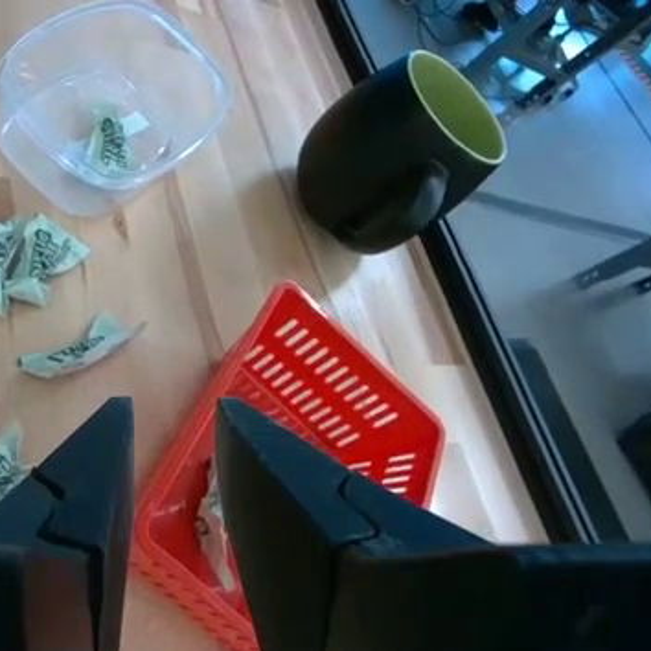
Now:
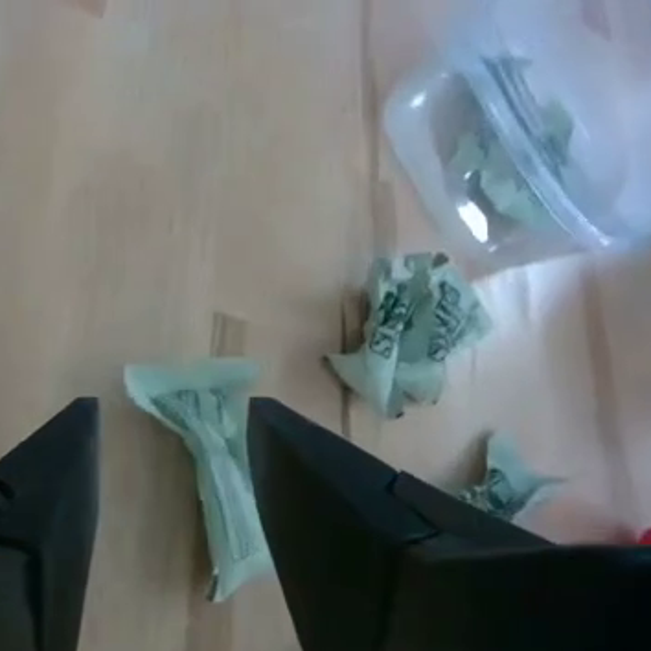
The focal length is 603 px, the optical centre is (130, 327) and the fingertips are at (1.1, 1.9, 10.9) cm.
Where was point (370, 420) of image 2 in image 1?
[5, 325]
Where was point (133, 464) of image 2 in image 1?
out of view
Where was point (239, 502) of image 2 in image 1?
out of view
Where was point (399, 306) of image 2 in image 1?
[2, 249]
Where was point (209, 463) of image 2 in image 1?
out of view
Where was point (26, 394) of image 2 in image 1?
out of view
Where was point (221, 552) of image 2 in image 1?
out of view
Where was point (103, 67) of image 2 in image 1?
out of view
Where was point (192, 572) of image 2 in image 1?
out of view
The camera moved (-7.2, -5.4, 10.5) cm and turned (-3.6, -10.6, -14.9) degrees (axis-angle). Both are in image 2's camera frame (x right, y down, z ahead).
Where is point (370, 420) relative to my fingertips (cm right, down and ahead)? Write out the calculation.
In image 1: (5, 325)
Lens distortion: small
With the camera's turn undone = (5, 325) rotated by (3.6, 10.6, 14.9) degrees = (126, 271)
Disparity in x = 126 − 370 = -244 px
Pixels from centre = 126 − 130 = -4 px
Depth = (focal length × move right − pixels from centre × move ahead) / disparity = (603 × (-7.2) − (-4) × 10.5) / (-244) = (-4341.6 − (-42)) / (-244) = -4299.6 / (-244) = 17.6 cm
Right of the camera = (x − centre x) × depth / focal length = (370 − 130) × 17.6 / 603 = 7.0 cm
Down from the camera = (y − centre y) × depth / focal length = (420 − 327) × 17.6 / 603 = 2.7 cm
From the fingertips = (right, down, depth) − fingertips = (7.0, 2.7, 17.6) − (1.1, 1.9, 10.9) = (5.9, 0.8, 6.7) cm
Between the fingers? no
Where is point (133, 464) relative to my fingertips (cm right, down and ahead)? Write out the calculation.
In image 1: out of view, so can't triangulate
Depth by eye ≈ 14.0 cm
Right of the camera = (x − centre x) × depth / focal length = (133 − 130) × 14.0 / 603 = 0.1 cm
Down from the camera = (y − centre y) × depth / focal length = (464 − 327) × 14.0 / 603 = 3.2 cm
From the fingertips = (right, down, depth) − fingertips = (0.1, 3.2, 14.0) − (1.1, 1.9, 10.9) = (-1.0, 1.3, 3.1) cm
Between the fingers? no
